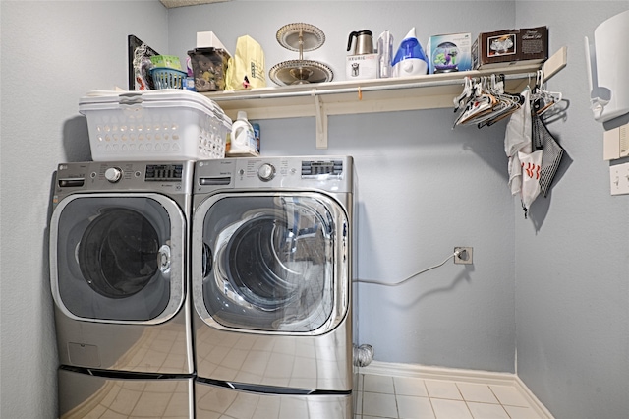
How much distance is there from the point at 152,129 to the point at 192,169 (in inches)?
10.2

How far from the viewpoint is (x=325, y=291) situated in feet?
3.60

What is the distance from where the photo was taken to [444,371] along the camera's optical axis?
171cm

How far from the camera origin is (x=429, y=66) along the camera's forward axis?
1522mm

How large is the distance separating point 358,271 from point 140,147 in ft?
4.53

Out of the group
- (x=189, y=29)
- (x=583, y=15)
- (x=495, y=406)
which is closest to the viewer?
(x=583, y=15)

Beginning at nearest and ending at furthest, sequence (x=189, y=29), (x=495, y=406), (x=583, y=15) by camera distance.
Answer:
(x=583, y=15) < (x=495, y=406) < (x=189, y=29)

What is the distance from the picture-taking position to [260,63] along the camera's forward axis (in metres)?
1.70

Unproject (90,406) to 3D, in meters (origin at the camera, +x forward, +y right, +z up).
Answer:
(1.25, -1.00, -0.89)

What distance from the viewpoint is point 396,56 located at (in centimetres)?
153

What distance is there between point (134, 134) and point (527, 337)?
88.0 inches

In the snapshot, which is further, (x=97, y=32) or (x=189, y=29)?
(x=189, y=29)

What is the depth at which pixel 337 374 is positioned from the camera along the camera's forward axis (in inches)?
43.3

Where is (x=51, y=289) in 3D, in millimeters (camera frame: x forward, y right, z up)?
(1230, -1165, -355)

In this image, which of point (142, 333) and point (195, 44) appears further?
point (195, 44)

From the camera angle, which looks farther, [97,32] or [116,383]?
[97,32]

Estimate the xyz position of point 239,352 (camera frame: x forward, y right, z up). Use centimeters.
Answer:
(116, -31, -60)

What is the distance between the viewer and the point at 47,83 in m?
1.25

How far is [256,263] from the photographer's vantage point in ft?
3.87

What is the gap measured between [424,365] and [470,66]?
176 cm

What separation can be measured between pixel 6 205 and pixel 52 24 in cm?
84

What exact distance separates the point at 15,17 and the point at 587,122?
2.31 metres

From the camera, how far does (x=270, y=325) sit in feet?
3.72
